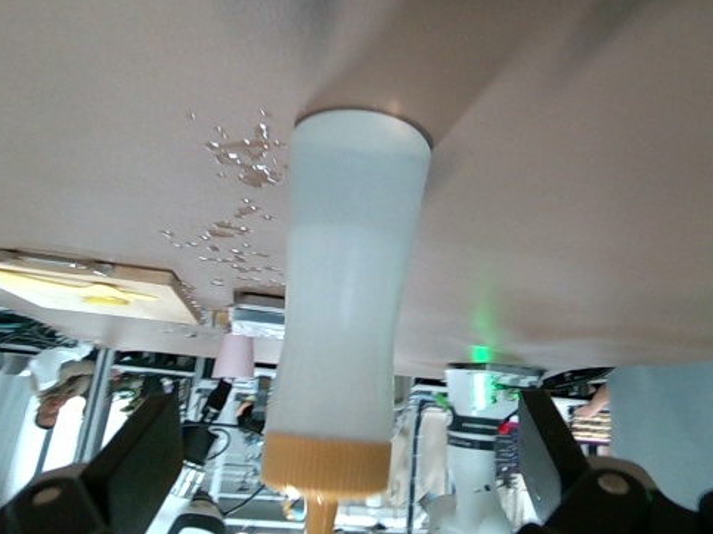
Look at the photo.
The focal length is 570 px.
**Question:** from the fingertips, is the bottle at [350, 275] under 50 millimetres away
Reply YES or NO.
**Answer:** NO.

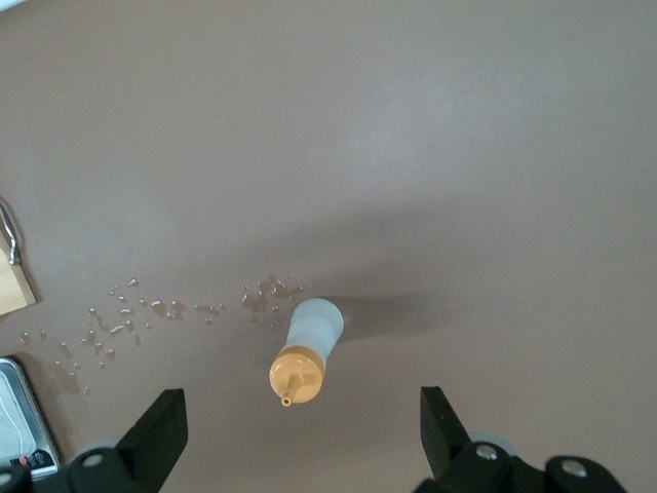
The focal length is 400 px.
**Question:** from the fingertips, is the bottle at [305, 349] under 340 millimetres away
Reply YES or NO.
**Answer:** YES.

